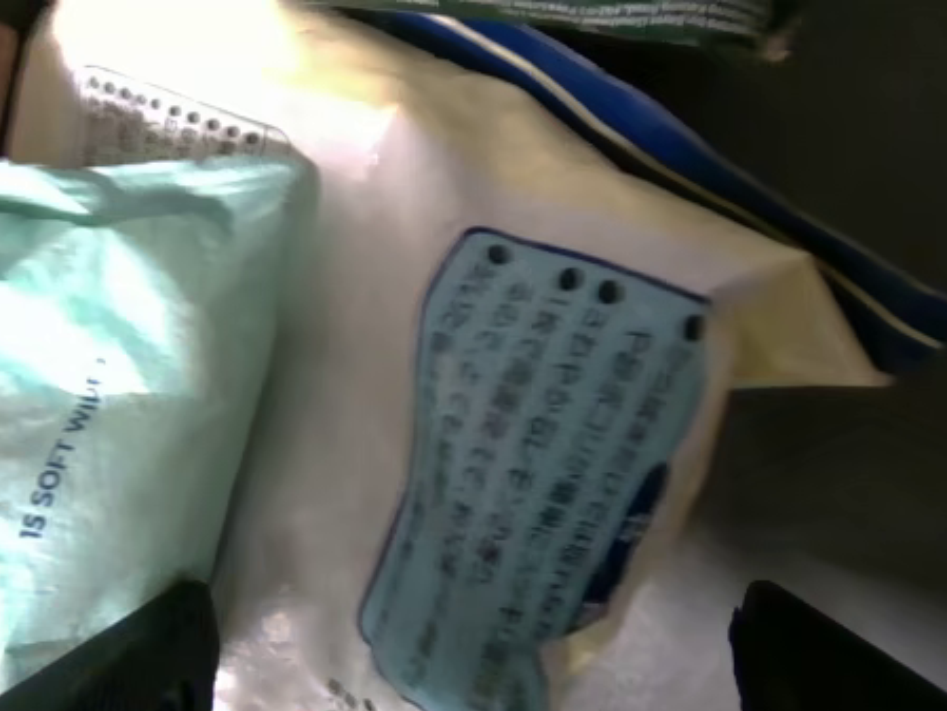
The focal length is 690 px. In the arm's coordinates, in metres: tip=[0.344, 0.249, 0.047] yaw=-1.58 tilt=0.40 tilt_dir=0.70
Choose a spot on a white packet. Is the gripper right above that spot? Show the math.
White packet: at (540, 309)
Going straight down, the gripper lands at: (461, 623)
Error right in the picture ~ 0.012 m
Error up in the picture ~ 0.044 m
Picture right, in the arm's axes = (cos(yaw), sin(yaw)) = (cos(-1.58), sin(-1.58)) = (-0.009, -1.000)
Picture up, in the arm's axes = (-sin(yaw), cos(yaw)) = (1.000, -0.009)
Move = error right * picture right + error up * picture up = 0.012 * (-0.009, -1.000) + 0.044 * (1.000, -0.009) = (0.044, -0.012) m
Target = tip + move = (0.344, 0.249) + (0.044, -0.012) = (0.388, 0.237) m
Distance to move = sqrt(0.044**2 + (-0.012)**2) = 0.046 m
Lined up (within 0.02 m)? 0.046 >= 0.02, so no
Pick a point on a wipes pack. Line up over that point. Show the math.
Wipes pack: at (68, 496)
Going straight down, the gripper lands at: (461, 623)
Error right in the picture ~ -0.044 m
Error up in the picture ~ 0.021 m
Picture right, in the arm's axes = (cos(yaw), sin(yaw)) = (cos(-1.58), sin(-1.58)) = (-0.009, -1.000)
Picture up, in the arm's axes = (-sin(yaw), cos(yaw)) = (1.000, -0.009)
Move = error right * picture right + error up * picture up = -0.044 * (-0.009, -1.000) + 0.021 * (1.000, -0.009) = (0.021, 0.044) m
Target = tip + move = (0.344, 0.249) + (0.021, 0.044) = (0.365, 0.293) m
Distance to move = sqrt(0.021**2 + 0.044**2) = 0.049 m
Lined up to begin with (within 0.02 m)? 0.049 >= 0.02, so no
